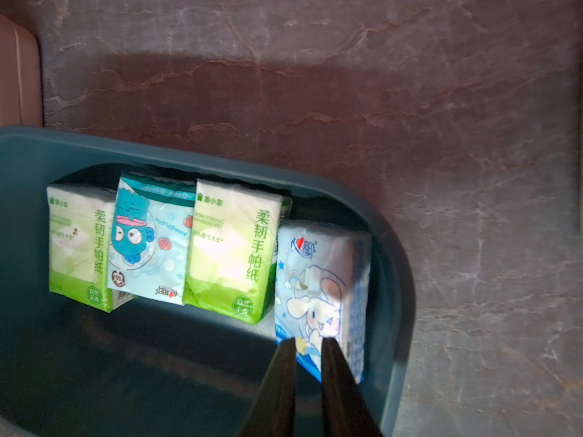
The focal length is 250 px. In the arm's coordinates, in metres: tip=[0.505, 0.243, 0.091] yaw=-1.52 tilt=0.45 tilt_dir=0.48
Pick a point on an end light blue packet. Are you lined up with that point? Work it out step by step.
End light blue packet: pixel (322, 279)
Going straight down, the gripper lands at: (317, 317)
Offset right in the picture ≈ 0.003 m
Offset up in the picture ≈ 0.018 m
Picture right, in the arm's axes = (cos(yaw), sin(yaw)) = (cos(-1.52), sin(-1.52)) = (0.051, -0.999)
Picture up, in the arm's axes = (-sin(yaw), cos(yaw)) = (0.999, 0.051)
Move = offset right × picture right + offset up × picture up = 0.003 × (0.051, -0.999) + 0.018 × (0.999, 0.051) = (0.018, -0.002) m
Goal = tip + move = (0.505, 0.243) + (0.018, -0.002) = (0.523, 0.241) m
Distance to move = √(0.018² + (-0.002)²) = 0.018 m
Lined up (within 0.02 m)? 0.018 < 0.02, so yes
